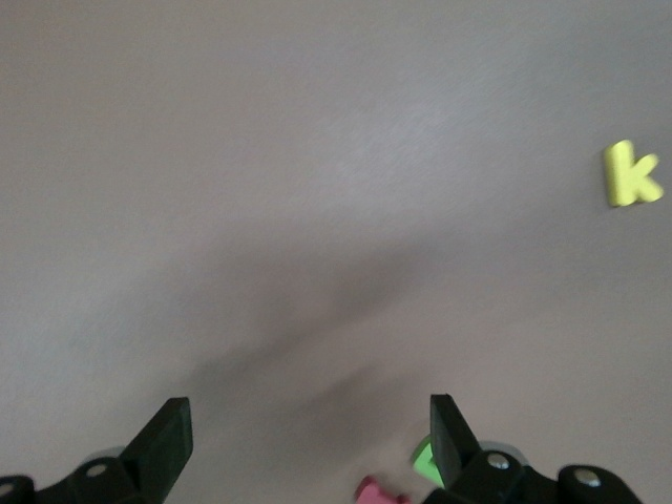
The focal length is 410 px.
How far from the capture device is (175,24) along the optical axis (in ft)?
0.71

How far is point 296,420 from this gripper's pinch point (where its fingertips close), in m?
0.08

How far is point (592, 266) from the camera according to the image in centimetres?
22.4

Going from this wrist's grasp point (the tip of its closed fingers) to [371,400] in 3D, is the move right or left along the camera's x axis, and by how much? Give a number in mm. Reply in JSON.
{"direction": "right", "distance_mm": 30}

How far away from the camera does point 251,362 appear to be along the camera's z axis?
23.3 cm

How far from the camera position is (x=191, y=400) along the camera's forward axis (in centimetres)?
23.6

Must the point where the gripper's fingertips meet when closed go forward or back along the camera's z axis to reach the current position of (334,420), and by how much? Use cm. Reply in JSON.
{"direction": "forward", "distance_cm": 7.2}

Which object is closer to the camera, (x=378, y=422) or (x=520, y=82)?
(x=520, y=82)

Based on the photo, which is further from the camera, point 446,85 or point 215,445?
point 215,445

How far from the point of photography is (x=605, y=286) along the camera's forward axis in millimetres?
225

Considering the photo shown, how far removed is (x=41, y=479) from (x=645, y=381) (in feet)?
1.18

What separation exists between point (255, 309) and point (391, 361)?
0.08m

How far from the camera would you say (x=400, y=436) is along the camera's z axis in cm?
23.6

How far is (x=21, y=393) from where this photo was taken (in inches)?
9.36

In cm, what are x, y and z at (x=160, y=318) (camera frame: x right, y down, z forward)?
(-10.2, 3.7, 23.2)

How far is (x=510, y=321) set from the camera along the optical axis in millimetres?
228

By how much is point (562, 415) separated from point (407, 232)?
5.49 inches

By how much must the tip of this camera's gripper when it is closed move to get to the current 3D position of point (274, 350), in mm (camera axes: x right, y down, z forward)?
(-25, -5, 68)

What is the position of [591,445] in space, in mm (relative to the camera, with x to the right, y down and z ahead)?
(148, 112, 234)

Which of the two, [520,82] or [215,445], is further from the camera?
[215,445]

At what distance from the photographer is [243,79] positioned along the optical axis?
217 millimetres

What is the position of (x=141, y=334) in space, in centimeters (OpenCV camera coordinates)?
(-11.3, 4.6, 23.3)

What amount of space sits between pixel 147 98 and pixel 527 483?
23.9 centimetres

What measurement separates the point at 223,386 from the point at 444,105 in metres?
0.20

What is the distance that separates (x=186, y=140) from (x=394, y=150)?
113 mm
